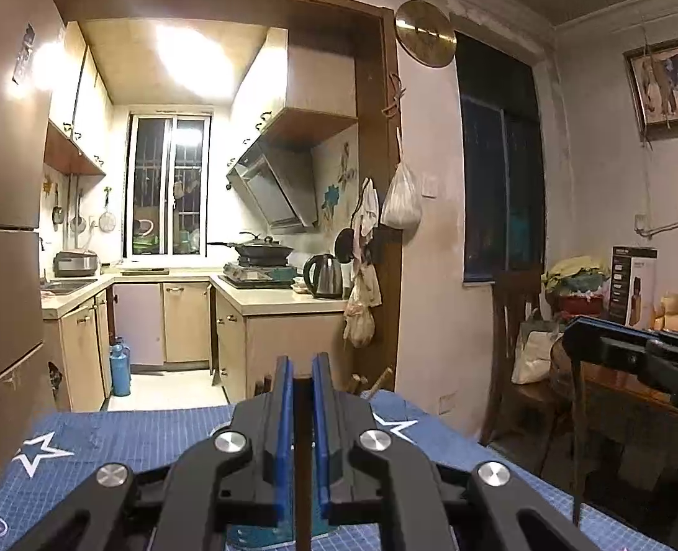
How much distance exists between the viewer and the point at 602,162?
1.801 metres

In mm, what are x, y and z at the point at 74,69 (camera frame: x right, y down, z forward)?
(-1441, -1161, 1513)

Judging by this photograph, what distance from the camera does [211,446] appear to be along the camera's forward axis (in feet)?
0.245

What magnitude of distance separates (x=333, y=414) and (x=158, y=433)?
634 mm

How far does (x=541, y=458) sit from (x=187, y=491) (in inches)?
70.43

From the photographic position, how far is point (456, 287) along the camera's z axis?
1666 mm

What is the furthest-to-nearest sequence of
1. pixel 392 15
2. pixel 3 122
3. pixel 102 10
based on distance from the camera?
pixel 392 15
pixel 102 10
pixel 3 122

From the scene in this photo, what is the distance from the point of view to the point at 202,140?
3259 mm

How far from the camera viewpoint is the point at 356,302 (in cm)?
155.7

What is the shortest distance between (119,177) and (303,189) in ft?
6.015

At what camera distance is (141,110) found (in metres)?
2.918

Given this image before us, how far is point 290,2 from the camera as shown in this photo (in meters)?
1.279

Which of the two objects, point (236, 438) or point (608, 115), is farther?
point (608, 115)

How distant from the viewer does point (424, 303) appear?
5.207ft

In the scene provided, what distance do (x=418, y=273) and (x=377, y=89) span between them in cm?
80.8

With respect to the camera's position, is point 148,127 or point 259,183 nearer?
point 259,183

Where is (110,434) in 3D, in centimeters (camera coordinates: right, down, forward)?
(-39.8, 28.5, 54.4)
